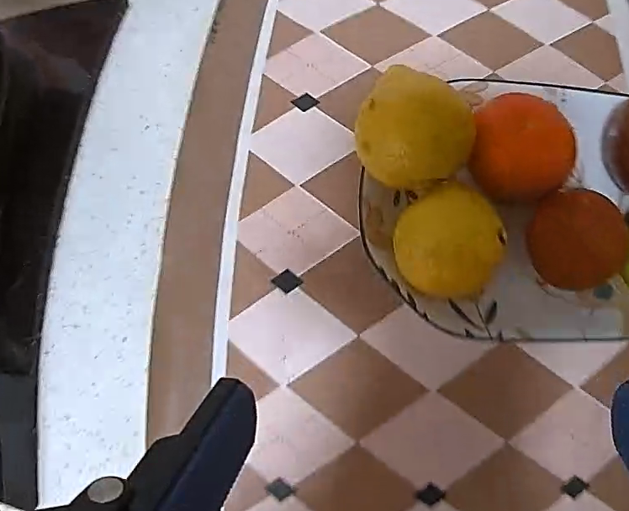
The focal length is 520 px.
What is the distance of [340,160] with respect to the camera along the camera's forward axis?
0.32 m

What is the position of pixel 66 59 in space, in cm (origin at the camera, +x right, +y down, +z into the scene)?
(-21.8, -15.8, 37.7)

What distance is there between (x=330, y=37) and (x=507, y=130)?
0.530 feet

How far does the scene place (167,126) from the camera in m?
0.34

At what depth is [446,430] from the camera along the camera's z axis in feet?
0.87

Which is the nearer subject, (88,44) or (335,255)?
(335,255)

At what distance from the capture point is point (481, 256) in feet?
0.76

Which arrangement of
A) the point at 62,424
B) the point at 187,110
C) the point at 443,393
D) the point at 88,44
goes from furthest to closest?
the point at 88,44 > the point at 187,110 > the point at 62,424 > the point at 443,393

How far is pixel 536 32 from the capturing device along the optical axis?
12.87 inches

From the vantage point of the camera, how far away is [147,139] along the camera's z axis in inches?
13.51

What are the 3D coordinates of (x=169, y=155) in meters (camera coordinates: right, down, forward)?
(-0.100, -0.066, 0.337)

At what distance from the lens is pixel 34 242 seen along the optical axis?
0.33m

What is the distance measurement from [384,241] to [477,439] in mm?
121

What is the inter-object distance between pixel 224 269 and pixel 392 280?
0.10 metres

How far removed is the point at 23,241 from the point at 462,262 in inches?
11.84

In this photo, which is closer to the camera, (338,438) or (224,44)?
(338,438)

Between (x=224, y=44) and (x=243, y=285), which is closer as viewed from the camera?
(x=243, y=285)

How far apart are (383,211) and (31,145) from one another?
28.1 cm

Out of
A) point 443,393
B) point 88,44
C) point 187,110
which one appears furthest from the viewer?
point 88,44

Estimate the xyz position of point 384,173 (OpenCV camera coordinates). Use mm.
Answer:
(34, -40, 249)

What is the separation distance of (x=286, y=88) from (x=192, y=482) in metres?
0.29

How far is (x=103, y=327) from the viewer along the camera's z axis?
311 mm

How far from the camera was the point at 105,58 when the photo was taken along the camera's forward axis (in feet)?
1.22
